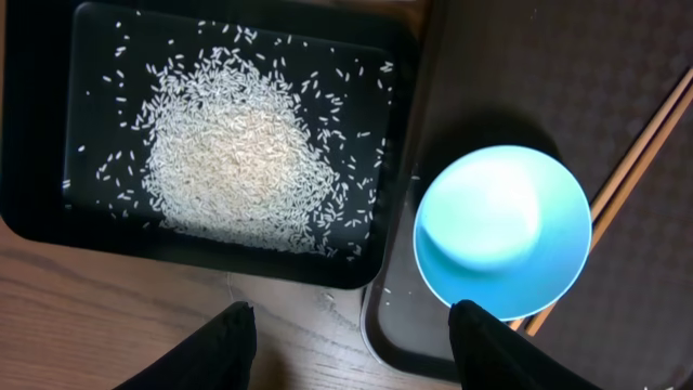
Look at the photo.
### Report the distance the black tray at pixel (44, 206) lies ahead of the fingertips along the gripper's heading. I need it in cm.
16.5 cm.

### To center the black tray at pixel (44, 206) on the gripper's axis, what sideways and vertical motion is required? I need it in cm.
Left 23.3 cm and down 5.3 cm.

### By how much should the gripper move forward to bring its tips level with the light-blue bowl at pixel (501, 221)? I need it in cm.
17.1 cm.

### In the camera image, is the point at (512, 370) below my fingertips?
Yes.

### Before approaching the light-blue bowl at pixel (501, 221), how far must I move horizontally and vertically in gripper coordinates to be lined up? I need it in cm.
Right 12.2 cm and down 6.9 cm.

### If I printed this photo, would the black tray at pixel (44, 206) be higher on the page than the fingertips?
Yes.

